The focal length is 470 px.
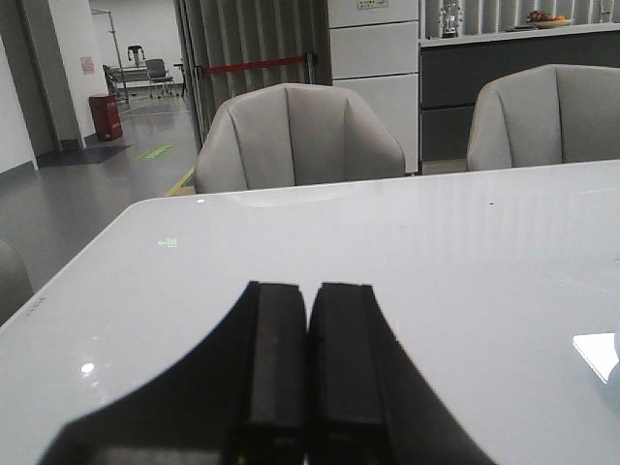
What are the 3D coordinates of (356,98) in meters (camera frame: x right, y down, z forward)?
(0.114, -0.277, 1.169)

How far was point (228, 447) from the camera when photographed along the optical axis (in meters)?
0.063

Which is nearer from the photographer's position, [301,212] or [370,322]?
[370,322]

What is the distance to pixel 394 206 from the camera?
763mm

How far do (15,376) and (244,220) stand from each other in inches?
15.51

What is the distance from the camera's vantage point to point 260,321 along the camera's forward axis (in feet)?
0.312

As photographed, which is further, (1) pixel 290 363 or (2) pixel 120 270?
(2) pixel 120 270

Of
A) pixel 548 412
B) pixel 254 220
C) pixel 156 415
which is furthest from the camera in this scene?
pixel 254 220

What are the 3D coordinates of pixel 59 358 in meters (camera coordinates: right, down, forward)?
(-0.234, 0.138, 0.446)

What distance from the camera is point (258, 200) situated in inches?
33.54

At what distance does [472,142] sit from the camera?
1.009 meters

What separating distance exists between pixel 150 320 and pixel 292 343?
1.478 feet

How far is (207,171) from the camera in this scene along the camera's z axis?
1.050m

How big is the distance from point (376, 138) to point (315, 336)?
1042 mm

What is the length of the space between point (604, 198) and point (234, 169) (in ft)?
2.412

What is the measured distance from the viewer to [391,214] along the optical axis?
732 mm

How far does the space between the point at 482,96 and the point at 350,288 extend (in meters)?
1.073

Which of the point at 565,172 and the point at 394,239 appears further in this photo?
the point at 565,172

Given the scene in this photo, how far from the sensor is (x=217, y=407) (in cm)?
6.9

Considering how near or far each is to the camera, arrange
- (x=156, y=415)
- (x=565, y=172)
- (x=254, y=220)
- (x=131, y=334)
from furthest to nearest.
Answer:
(x=565, y=172) → (x=254, y=220) → (x=131, y=334) → (x=156, y=415)

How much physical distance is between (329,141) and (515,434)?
0.896m

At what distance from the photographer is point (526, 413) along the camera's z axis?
0.341m

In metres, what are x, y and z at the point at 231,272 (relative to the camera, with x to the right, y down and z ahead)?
(-0.099, 0.076, 0.588)
